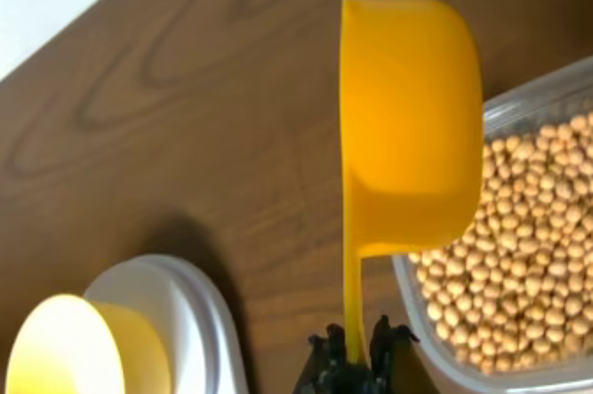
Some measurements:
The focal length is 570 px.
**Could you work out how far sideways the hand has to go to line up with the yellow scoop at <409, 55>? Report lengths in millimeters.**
11 mm right

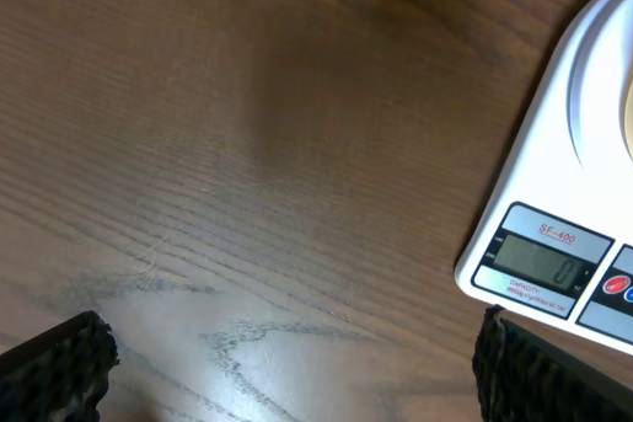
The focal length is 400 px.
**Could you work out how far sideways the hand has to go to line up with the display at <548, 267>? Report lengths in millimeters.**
147 mm right

